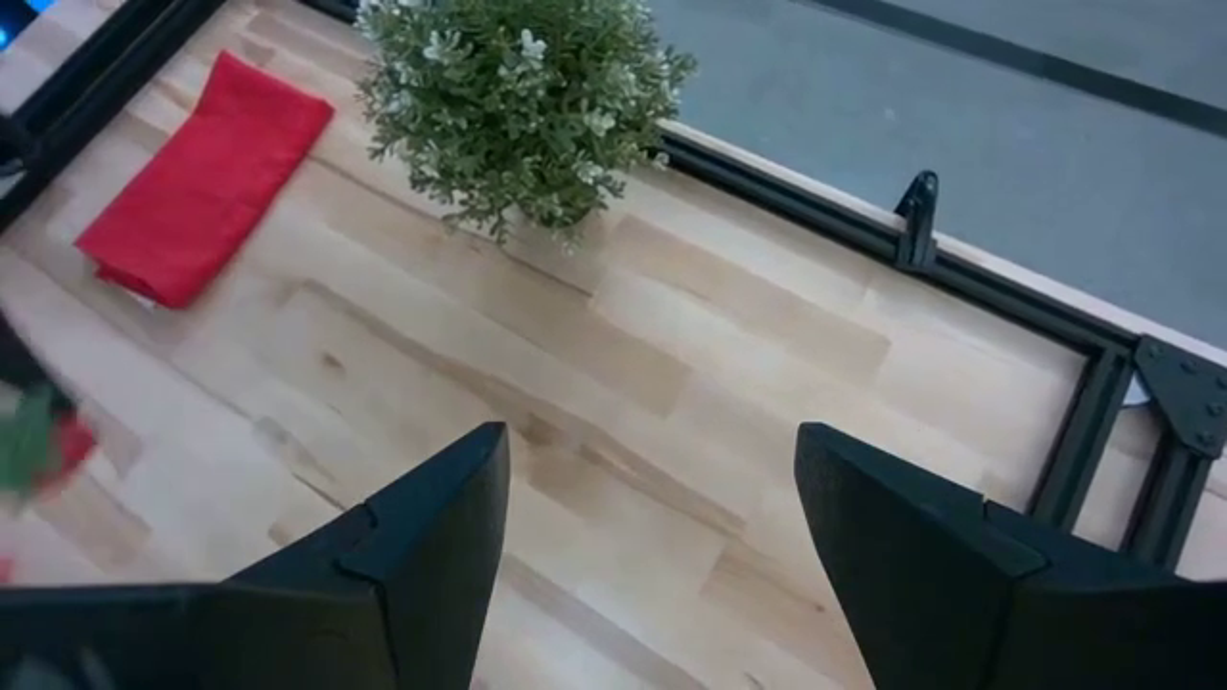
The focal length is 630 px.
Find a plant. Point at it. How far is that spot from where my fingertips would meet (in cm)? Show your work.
Where the fingertips would meet: at (669, 452), depth: about 10.9 cm
Plant: at (518, 89), depth: about 32.8 cm
Forward = object depth - fingertip depth = 32.8 - 10.9 = 21.9 cm
Right of the fingertips: about -5.8 cm
Down from the fingertips: about -15.4 cm
Distance = sqrt(forward^2 + right^2 + down^2) = sqrt(21.9^2 + (-5.8)^2 + (-15.4)^2) = 27.4 cm
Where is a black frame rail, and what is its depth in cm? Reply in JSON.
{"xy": [66, 114], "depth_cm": 60.4}
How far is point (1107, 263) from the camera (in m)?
1.38
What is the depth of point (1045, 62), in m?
1.58
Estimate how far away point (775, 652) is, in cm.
38.8
